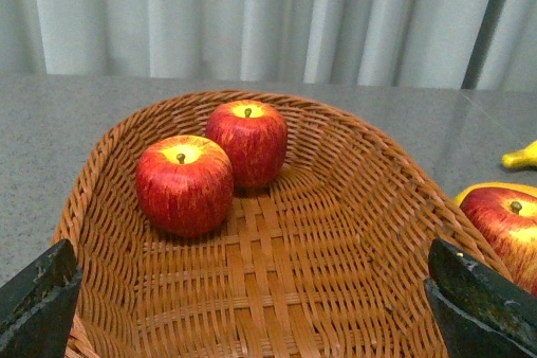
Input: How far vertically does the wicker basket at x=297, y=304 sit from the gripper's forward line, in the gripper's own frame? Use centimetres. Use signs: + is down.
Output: +14.5
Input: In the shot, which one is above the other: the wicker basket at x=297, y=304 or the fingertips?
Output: the fingertips
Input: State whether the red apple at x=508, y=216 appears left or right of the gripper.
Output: right
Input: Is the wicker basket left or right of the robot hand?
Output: right
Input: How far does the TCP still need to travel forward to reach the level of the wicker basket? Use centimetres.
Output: 10.7
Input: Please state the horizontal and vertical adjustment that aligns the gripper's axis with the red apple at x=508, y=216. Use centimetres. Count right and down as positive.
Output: (+18.9, +10.1)
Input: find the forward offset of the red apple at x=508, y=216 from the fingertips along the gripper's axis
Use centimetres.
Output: 13.9
